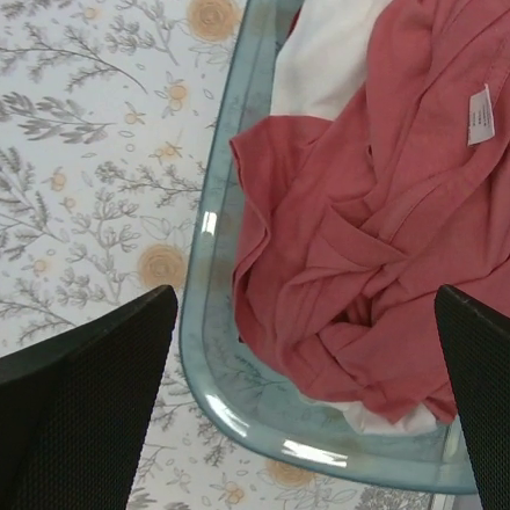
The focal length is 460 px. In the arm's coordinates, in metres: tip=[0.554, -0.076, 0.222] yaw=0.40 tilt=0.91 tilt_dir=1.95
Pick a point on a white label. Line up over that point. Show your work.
White label: pixel (482, 130)
Going straight down, the gripper lands at: (304, 274)
Gap right in the image ≈ 0.092 m
Gap up in the image ≈ 0.076 m
Image right, in the arm's axes = (cos(yaw), sin(yaw)) = (cos(0.40), sin(0.40)) = (0.921, 0.389)
Image up, in the arm's axes = (-sin(yaw), cos(yaw)) = (-0.389, 0.921)
Move = gap right * image right + gap up * image up = 0.092 * (0.921, 0.389) + 0.076 * (-0.389, 0.921) = (0.055, 0.106) m
Target = tip + move = (0.554, -0.076) + (0.055, 0.106) = (0.609, 0.030) m
Distance to move = sqrt(0.055^2 + 0.106^2) = 0.119 m
Lined up to begin with (within 0.02 m)? 0.119 >= 0.02, so no
